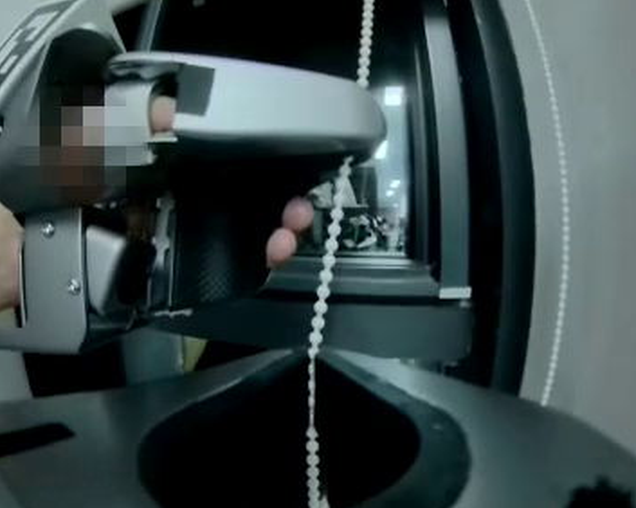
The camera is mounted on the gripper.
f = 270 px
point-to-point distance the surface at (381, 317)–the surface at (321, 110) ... 24 centimetres
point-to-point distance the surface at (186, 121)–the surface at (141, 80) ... 4 centimetres
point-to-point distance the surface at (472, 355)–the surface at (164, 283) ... 29 centimetres
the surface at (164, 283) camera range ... 13 centimetres
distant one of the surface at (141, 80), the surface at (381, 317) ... the surface at (381, 317)
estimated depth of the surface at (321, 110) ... 10 centimetres
